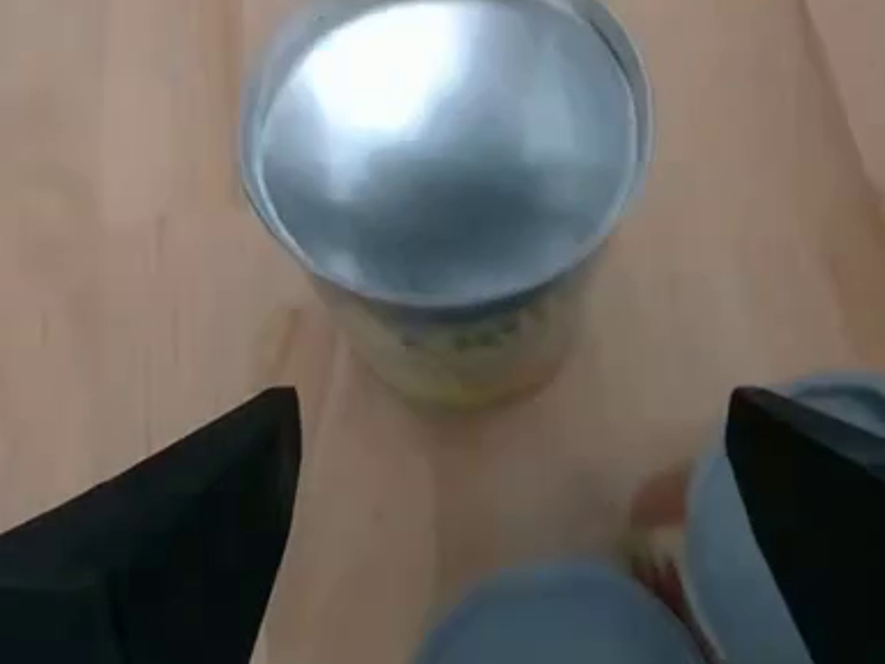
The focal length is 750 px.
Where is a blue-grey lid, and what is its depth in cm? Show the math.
Position in the image: (561, 630)
Endpoints: (436, 628), (683, 628)
Apparent span = 683 − 436 = 247 px
True span ≈ 5.2 cm
Distance from the camera = focal length × true span / apparent span = 750 × 5.2 / 247 = 15.8 cm
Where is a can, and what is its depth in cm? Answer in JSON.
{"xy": [448, 95], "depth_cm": 12.2}
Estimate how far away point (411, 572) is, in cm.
19.0
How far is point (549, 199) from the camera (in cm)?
11.5
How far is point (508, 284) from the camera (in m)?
0.111
